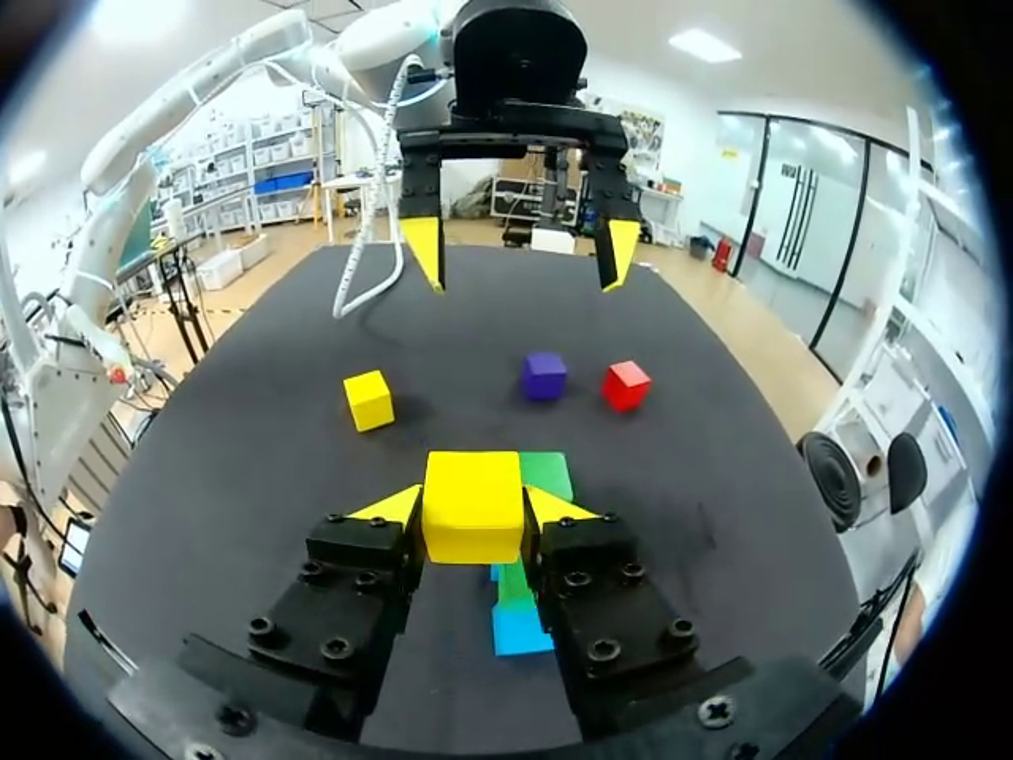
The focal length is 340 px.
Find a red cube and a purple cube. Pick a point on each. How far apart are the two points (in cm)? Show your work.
Red cube: pixel (627, 383), depth ≈ 26.5 cm
Purple cube: pixel (543, 372), depth ≈ 26.9 cm
Difference in the image plane ≈ 7.3 cm
Depth difference = 26.9 - 26.5 = 0.4 cm
Distance = √(difference in the image plane² + depth difference²) = √(7.3² + 0.4²) = 7.3 cm
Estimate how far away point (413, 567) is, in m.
0.080
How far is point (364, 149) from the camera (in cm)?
333.7
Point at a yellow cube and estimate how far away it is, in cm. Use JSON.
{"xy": [472, 499], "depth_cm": 9.0}
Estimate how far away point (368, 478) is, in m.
0.209
